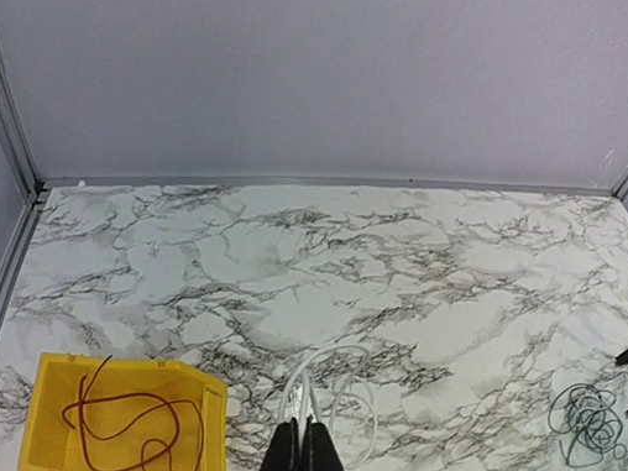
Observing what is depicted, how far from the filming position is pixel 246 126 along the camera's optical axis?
57.7 centimetres

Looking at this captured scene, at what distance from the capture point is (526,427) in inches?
16.27

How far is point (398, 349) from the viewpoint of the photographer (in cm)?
47.1

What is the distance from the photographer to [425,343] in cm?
48.0

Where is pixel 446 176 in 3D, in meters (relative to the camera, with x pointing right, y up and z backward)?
(0.232, 0.102, -0.699)

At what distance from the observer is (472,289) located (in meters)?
0.542

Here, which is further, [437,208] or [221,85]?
[437,208]

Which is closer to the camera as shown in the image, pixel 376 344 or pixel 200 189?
pixel 376 344

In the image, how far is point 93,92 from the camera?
493mm

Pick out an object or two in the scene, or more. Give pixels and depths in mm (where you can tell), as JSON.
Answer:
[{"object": "yellow bin", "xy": [50, 413], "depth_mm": 310}, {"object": "white wire", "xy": [304, 393]}]

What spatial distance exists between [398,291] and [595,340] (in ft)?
1.031

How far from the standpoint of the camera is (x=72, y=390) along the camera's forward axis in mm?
342

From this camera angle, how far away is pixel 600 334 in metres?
0.511

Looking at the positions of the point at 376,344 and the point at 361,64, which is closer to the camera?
the point at 376,344

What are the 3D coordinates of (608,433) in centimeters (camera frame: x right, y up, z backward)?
(38.1, -25.6, -40.6)

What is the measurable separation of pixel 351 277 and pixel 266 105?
0.855 feet

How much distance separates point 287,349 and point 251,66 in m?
0.353

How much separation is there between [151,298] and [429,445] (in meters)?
0.359
